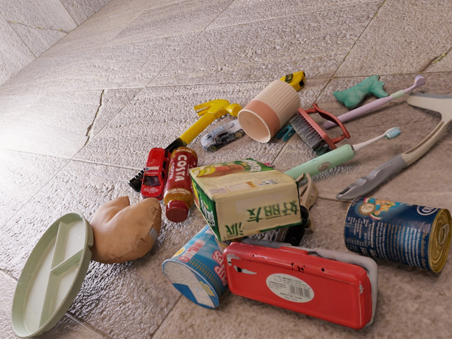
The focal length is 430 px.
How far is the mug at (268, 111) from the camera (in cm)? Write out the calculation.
Edge pixels: (293, 87), (246, 134)
Real size across the view ≈ 13.5 cm
Size in the image = √((293 - 246)² + (134 - 87)²) = 66 px
Distance = focal length · real size / size in the image = 430 · 13.5 / 66 = 88.0 cm
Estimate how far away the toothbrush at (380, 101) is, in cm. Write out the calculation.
Edge pixels: (325, 128), (424, 78)
Real size across the view ≈ 19.9 cm
Size in the image = √((424 - 325)² + (128 - 78)²) = 111 px
Distance = focal length · real size / size in the image = 430 · 19.9 / 111 = 77.1 cm
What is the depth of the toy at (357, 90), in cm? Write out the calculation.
Edge pixels: (337, 100), (384, 83)
Real size across the view ≈ 9.4 cm
Size in the image = √((384 - 337)² + (100 - 83)²) = 50 px
Distance = focal length · real size / size in the image = 430 · 9.4 / 50 = 80.8 cm
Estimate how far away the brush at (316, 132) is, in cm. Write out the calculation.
Edge pixels: (299, 108), (334, 149)
Real size across the view ≈ 9.6 cm
Size in the image = √((334 - 299)² + (149 - 108)²) = 54 px
Distance = focal length · real size / size in the image = 430 · 9.6 / 54 = 76.4 cm
